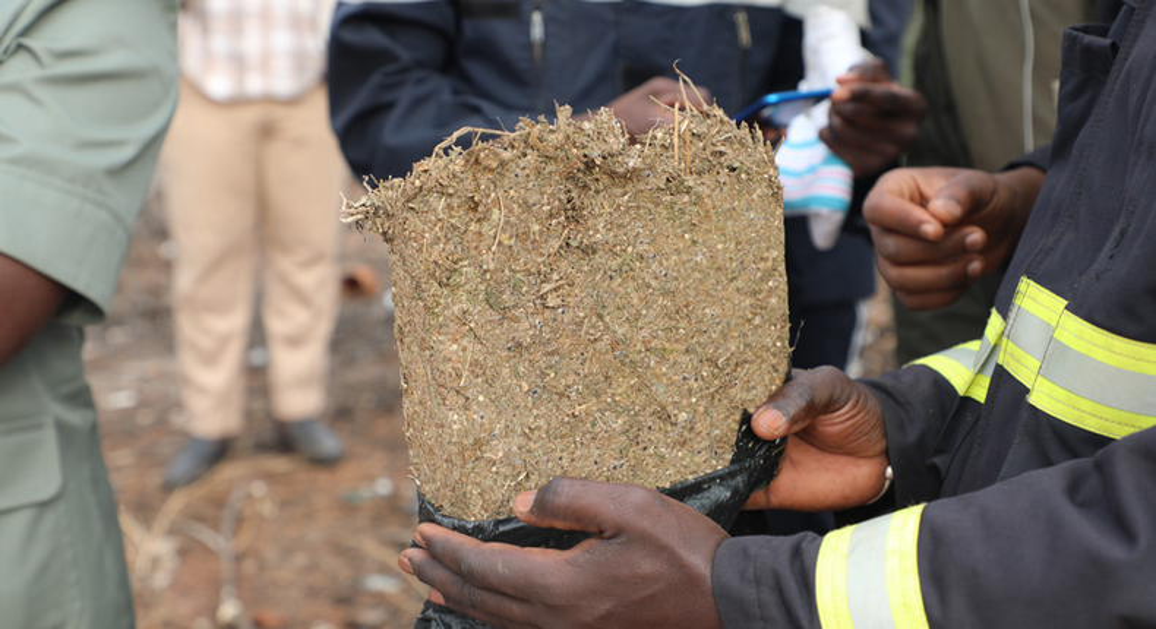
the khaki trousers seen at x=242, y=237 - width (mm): 386
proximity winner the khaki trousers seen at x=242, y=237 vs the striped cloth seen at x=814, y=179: striped cloth
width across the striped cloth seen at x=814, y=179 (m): 0.102
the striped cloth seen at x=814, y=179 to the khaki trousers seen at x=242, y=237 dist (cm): 167.1
